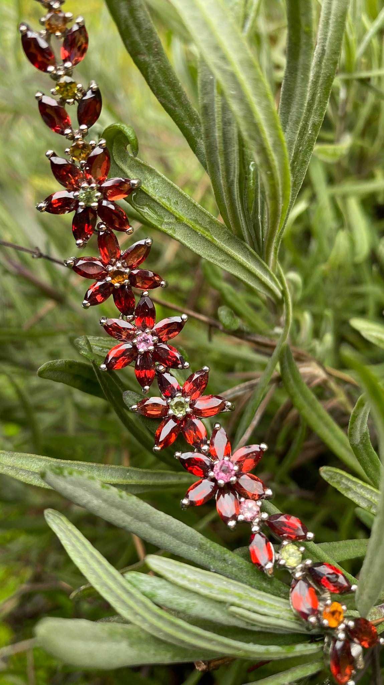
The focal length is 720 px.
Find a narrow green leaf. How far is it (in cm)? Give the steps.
Pixel: (148, 608)
Opposite edges: (45, 516), (314, 653)
Apparent size = sqrt((314 - 45)^2 + (653 - 516)^2) = 302 px
Actual size: about 3.5 cm
Depth = focal length * actual size / apparent size = 720 * 3.5 / 302 = 8.3 cm
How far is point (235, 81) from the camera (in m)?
0.08
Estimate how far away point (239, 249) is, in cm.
10.0
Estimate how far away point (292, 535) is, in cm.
9.5
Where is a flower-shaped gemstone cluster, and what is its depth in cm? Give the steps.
Pixel: (182, 407)
Opposite edges: (149, 418), (219, 395)
Apparent size = sqrt((219 - 149)^2 + (418 - 395)^2) = 74 px
Actual size: about 1.1 cm
Depth = focal length * actual size / apparent size = 720 * 1.1 / 74 = 10.7 cm
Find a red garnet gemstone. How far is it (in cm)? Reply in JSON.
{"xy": [329, 578], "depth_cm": 9.2}
